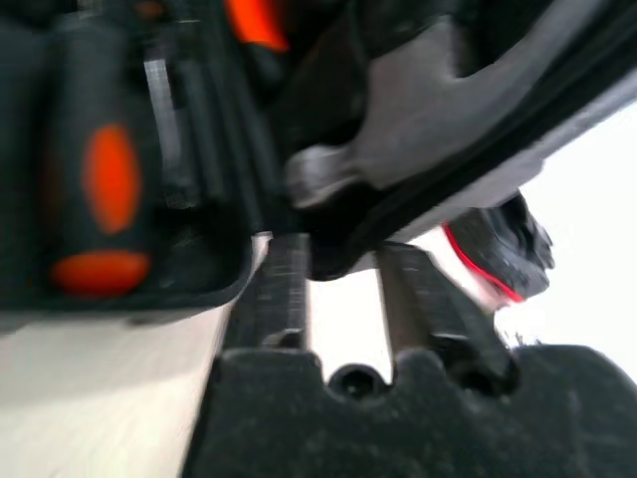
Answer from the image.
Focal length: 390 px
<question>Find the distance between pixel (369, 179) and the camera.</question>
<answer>11.7 centimetres</answer>
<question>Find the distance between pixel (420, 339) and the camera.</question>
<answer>8.0 centimetres</answer>
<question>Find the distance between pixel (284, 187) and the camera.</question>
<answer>13.8 centimetres</answer>
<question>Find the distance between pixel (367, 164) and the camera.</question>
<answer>11.7 centimetres</answer>
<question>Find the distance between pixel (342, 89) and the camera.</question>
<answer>12.5 centimetres</answer>
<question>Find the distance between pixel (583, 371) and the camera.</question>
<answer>6.1 centimetres</answer>
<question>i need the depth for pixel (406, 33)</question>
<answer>11.1 centimetres</answer>
